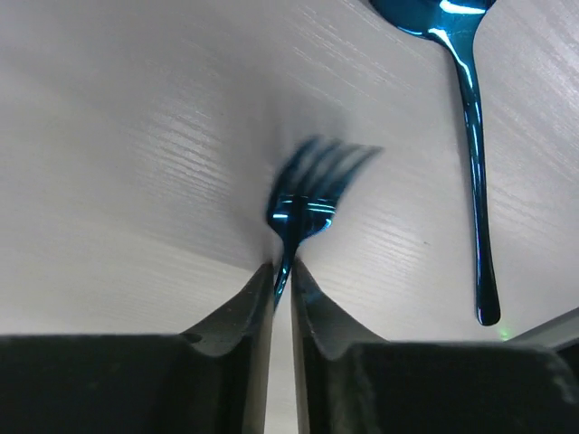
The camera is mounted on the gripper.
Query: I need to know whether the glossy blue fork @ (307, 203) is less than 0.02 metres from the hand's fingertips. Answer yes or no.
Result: No
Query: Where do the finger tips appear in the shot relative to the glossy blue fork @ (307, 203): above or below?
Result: Below
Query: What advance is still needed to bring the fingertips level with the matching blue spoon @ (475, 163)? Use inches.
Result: 0.2 inches
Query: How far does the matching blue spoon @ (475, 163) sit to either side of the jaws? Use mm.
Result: Right: 63 millimetres
